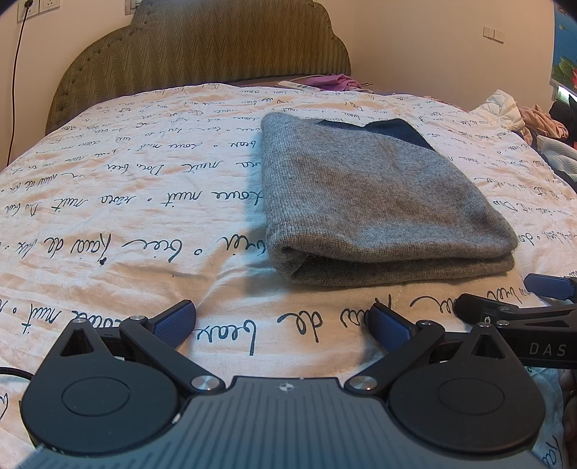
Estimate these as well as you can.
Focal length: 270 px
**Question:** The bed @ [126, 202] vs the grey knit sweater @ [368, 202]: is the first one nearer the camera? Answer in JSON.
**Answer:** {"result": false}

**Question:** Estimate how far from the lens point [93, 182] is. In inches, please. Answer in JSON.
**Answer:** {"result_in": 9.5}

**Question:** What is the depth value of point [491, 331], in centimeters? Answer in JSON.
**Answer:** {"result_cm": 7.3}

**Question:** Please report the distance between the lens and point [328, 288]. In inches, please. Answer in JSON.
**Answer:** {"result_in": 6.1}

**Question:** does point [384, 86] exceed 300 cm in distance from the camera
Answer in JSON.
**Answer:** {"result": false}

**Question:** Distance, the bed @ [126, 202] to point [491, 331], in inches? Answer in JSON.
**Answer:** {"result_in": 10.5}

